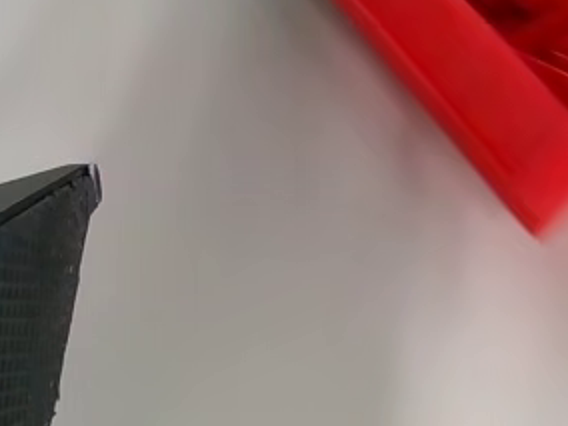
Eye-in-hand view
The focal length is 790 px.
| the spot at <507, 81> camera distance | 198 mm |
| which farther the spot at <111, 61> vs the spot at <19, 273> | the spot at <111, 61> |
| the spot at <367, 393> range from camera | 197 mm |
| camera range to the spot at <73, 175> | 95 mm |
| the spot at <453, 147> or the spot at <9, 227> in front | the spot at <9, 227> |
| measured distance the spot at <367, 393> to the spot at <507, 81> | 86 mm |
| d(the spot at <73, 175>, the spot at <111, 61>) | 148 mm |
